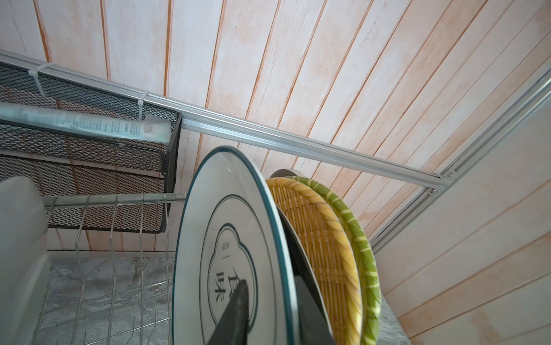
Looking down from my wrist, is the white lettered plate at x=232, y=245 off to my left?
Yes.
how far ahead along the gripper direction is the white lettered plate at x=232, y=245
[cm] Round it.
3
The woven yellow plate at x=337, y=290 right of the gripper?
Yes.
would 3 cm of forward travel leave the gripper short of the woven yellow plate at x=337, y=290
No.
